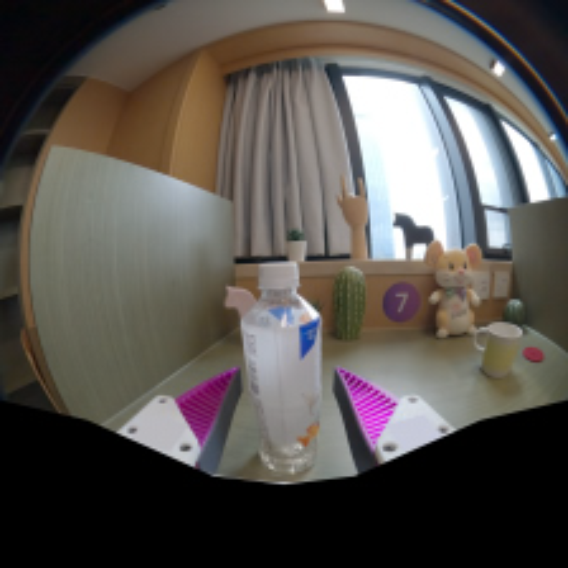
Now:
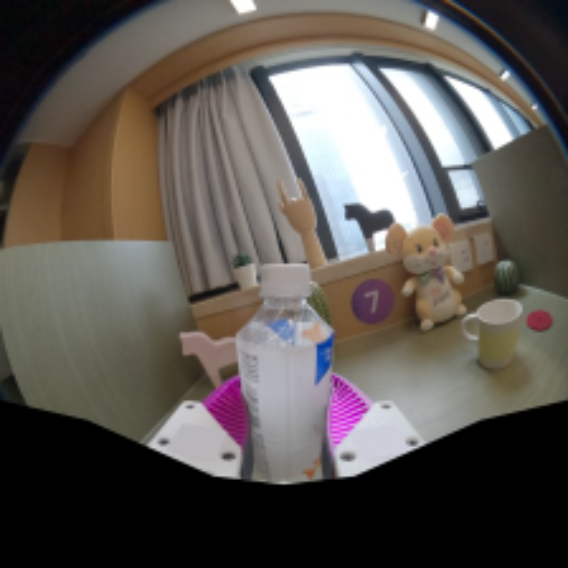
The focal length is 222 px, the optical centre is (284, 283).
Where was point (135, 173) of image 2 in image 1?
[199, 131]
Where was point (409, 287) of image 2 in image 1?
[436, 297]
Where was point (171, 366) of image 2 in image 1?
[207, 315]
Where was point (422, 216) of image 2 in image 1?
[452, 242]
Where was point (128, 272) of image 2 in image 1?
[192, 216]
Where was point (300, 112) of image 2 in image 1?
[364, 117]
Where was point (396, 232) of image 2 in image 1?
[435, 247]
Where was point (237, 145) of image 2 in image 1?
[304, 132]
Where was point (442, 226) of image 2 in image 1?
[473, 254]
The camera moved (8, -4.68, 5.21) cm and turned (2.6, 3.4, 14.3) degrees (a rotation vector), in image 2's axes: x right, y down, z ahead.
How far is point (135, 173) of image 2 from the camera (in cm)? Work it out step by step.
Match in image 1: (199, 131)
Lens distortion: too large to triangulate
Estimated depth: about 76.9 cm
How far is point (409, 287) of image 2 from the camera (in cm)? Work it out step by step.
Match in image 1: (436, 297)
Lens distortion: too large to triangulate
Estimated depth: about 44.8 cm
